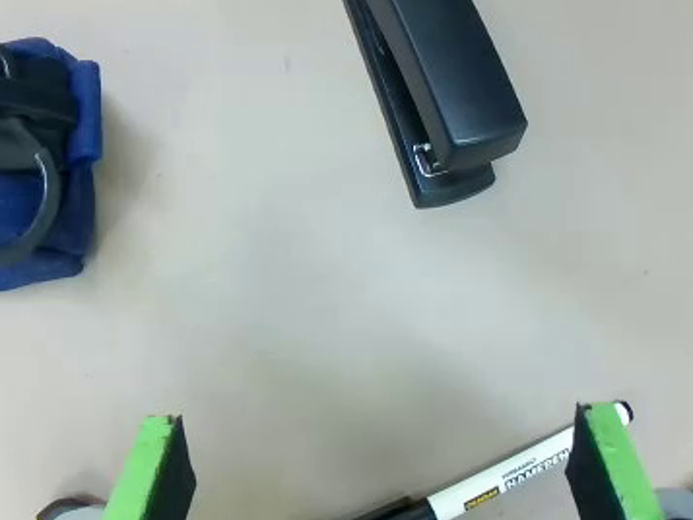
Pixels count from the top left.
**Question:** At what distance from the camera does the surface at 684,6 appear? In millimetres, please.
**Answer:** 287 millimetres

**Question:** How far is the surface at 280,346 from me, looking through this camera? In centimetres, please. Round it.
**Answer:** 25 centimetres

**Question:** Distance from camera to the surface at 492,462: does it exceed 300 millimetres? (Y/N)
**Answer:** N

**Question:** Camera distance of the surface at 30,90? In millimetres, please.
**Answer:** 165 millimetres

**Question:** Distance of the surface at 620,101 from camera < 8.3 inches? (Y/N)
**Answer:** N

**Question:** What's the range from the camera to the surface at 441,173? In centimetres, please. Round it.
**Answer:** 25 centimetres

